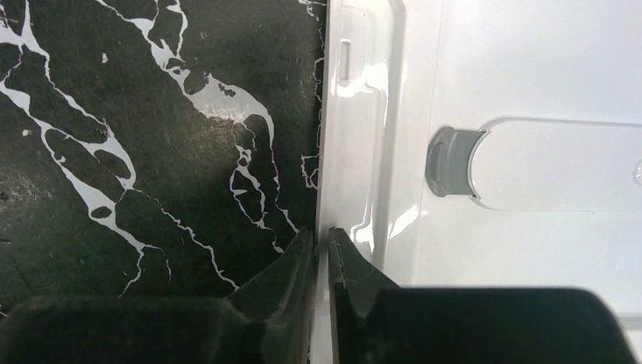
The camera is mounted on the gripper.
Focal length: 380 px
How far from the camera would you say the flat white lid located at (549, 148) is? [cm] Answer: 15.9 centimetres
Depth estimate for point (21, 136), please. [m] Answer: 0.137 metres
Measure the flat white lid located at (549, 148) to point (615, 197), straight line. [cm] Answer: 4.2 centimetres
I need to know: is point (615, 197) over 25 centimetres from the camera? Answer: No
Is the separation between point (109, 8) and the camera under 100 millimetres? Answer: No
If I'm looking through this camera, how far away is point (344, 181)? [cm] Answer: 15.4 centimetres
